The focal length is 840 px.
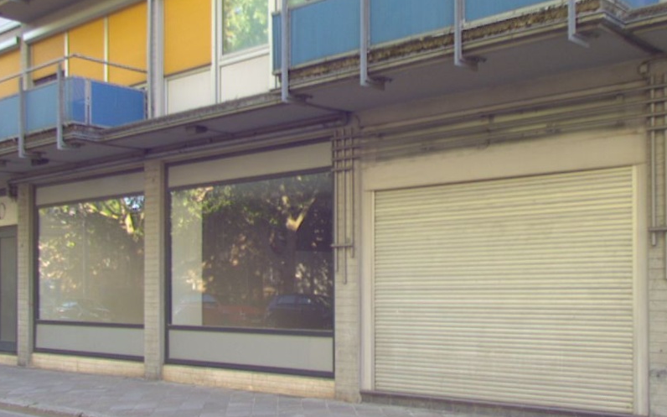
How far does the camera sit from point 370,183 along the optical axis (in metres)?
10.5

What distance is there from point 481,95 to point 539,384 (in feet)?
10.3

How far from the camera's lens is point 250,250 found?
65.5ft

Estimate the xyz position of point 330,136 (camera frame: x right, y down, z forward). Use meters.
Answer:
(-0.03, -0.90, 10.91)

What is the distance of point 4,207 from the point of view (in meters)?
16.6

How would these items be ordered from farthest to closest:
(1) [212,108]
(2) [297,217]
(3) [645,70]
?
(2) [297,217] > (1) [212,108] > (3) [645,70]

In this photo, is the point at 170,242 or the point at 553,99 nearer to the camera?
the point at 553,99

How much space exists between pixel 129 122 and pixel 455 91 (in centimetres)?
573

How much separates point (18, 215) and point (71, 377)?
3624mm

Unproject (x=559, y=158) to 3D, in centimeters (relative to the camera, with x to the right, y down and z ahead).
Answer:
(237, -50, 888)

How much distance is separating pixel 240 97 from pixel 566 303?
223 inches

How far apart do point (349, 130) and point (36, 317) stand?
821cm

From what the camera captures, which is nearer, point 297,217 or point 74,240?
point 74,240

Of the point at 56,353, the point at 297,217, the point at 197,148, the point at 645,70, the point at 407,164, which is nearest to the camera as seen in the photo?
the point at 645,70

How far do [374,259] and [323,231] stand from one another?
11.8 metres

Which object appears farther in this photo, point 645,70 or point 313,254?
point 313,254

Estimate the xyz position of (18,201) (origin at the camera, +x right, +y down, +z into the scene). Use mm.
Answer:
(-5999, -115, 15889)

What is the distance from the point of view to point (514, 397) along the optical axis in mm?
9021

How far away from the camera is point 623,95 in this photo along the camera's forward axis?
27.5ft

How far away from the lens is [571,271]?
8690mm

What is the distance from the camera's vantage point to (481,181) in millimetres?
9475

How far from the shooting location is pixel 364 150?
10.6 meters

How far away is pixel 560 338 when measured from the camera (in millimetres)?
8762
